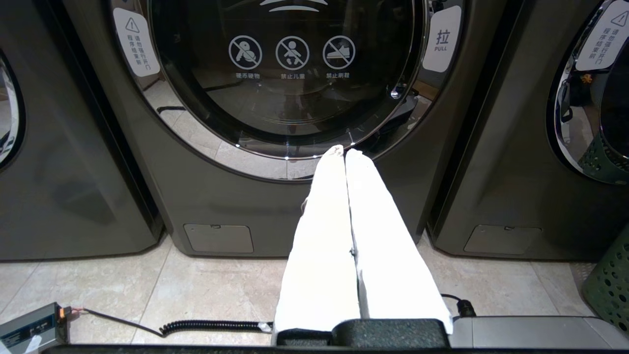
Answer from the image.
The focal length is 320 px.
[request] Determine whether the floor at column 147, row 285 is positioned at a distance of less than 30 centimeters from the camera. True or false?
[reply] false
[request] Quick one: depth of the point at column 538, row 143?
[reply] It's 62.1 centimeters away.
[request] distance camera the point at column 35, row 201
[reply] Estimated at 71.5 centimeters.
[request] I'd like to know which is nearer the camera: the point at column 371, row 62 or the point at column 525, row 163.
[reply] Closer: the point at column 371, row 62
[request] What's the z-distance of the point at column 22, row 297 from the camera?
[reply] It's 79.2 centimeters away.
